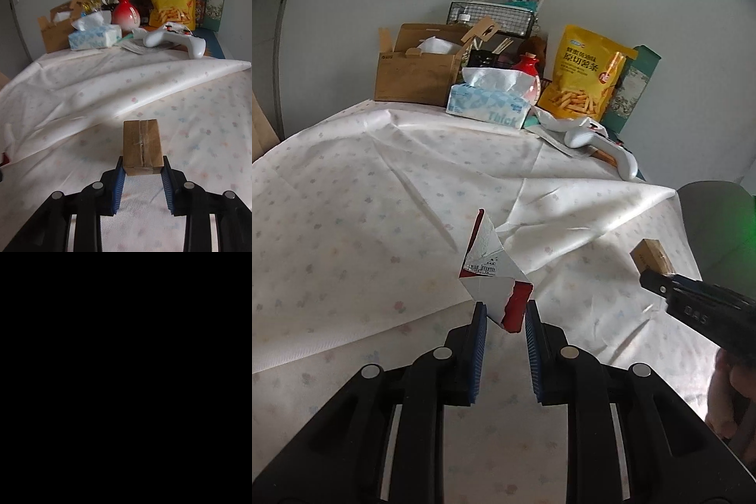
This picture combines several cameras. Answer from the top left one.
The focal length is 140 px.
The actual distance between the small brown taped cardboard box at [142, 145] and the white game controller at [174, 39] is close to 27.9 cm.
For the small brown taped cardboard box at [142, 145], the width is 3.2 cm.
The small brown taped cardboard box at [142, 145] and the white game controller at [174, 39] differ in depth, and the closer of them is the small brown taped cardboard box.
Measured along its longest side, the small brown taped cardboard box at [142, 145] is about 5.1 cm.
